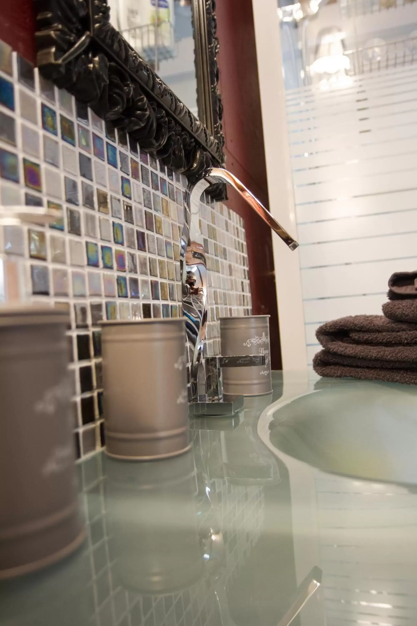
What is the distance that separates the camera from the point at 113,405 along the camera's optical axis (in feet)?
1.41

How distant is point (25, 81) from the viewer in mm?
435

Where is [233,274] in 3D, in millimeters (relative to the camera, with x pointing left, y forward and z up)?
(-56, 1097, 86)

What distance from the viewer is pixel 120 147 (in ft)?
1.98

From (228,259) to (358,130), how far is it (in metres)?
0.66

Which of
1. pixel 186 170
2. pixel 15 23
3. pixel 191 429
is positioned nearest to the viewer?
pixel 15 23

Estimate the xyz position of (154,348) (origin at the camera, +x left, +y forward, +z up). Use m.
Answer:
(0.05, 0.42, -0.03)

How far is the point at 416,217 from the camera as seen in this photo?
4.45ft

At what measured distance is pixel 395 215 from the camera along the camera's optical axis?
1363mm

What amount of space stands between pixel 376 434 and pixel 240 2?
1287mm

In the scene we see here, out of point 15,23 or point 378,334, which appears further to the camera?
point 378,334

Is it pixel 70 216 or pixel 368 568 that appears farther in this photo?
pixel 70 216

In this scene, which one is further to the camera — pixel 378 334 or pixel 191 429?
pixel 378 334

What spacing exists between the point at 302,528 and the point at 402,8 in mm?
1650

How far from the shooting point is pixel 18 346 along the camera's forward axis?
0.79ft

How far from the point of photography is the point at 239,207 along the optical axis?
1210 mm

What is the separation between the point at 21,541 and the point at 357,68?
157 cm

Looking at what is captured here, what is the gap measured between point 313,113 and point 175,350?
4.04 ft

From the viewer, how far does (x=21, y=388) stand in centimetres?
24

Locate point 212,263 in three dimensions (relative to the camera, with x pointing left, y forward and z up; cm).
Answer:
(-1, 96, 10)

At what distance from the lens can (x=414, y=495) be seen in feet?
1.10

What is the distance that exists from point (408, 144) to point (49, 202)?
1220mm

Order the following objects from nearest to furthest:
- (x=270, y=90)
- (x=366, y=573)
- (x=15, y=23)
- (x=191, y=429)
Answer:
(x=366, y=573)
(x=15, y=23)
(x=191, y=429)
(x=270, y=90)
